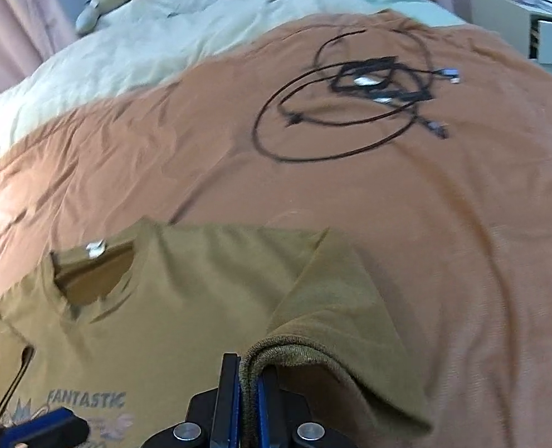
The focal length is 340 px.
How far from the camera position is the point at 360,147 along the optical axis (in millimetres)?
372

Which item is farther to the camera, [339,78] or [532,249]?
[339,78]

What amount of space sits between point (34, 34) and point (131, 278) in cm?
126.6

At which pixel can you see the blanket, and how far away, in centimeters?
(503, 265), 24.1 centimeters

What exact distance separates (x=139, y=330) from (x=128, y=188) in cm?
24.4

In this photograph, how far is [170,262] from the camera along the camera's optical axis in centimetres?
34.2

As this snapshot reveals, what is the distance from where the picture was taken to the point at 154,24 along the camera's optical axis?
90.1 centimetres

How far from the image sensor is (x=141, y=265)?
0.36 metres

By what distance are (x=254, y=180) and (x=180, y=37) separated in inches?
23.56

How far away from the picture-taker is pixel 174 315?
29.7cm

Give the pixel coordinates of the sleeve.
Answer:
[336,326]

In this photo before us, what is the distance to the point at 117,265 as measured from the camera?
37.6cm

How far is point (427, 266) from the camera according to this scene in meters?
0.26

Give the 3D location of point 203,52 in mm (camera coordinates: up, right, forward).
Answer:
(360, -140, 667)

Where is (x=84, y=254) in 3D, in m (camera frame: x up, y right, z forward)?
(-0.031, -0.240, 0.404)

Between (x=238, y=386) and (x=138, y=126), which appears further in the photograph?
(x=138, y=126)

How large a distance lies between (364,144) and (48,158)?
0.65 meters

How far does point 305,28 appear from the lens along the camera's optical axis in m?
0.56

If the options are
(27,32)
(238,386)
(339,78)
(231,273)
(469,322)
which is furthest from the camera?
(27,32)
